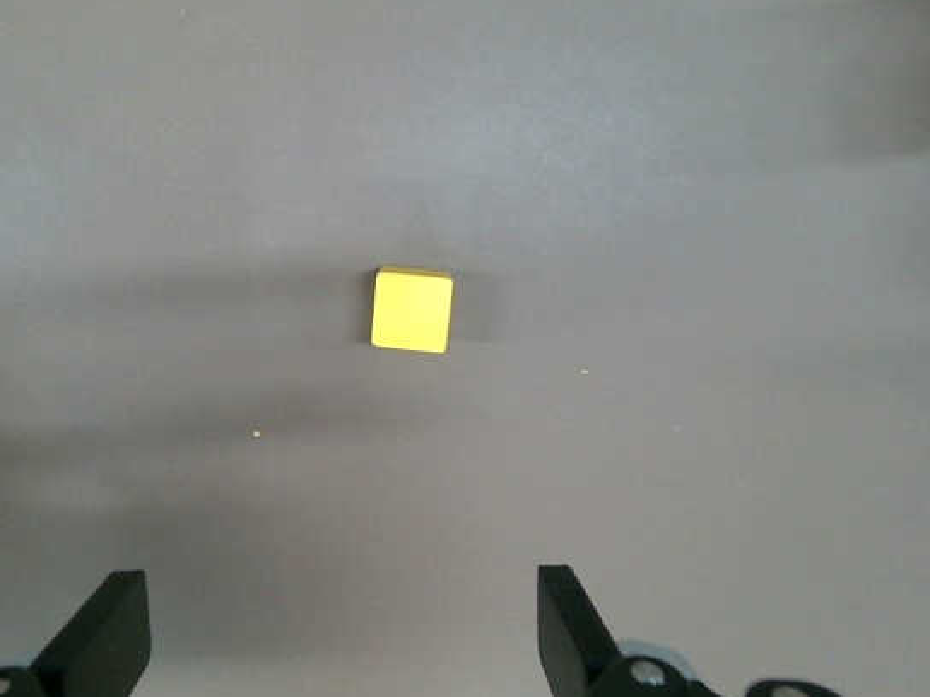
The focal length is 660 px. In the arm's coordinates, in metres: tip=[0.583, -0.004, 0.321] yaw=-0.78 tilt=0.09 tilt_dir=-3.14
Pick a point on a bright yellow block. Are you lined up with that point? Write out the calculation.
Bright yellow block: at (411, 315)
Where the gripper would land: (396, 341)
Offset right in the image ≈ 0.011 m
Offset up in the image ≈ 0.025 m
Image right, in the arm's axes = (cos(yaw), sin(yaw)) = (cos(-0.78), sin(-0.78)) = (0.711, -0.703)
Image up, in the arm's axes = (-sin(yaw), cos(yaw)) = (0.703, 0.711)
Move = offset right × image right + offset up × image up = 0.011 × (0.711, -0.703) + 0.025 × (0.703, 0.711) = (0.025, 0.010) m
Goal = tip + move = (0.583, -0.004) + (0.025, 0.010) = (0.608, 0.006) m
Length of the move = √(0.025² + 0.010²) = 0.027 m
Lined up (within 0.02 m)? 0.027 ≥ 0.02, so no
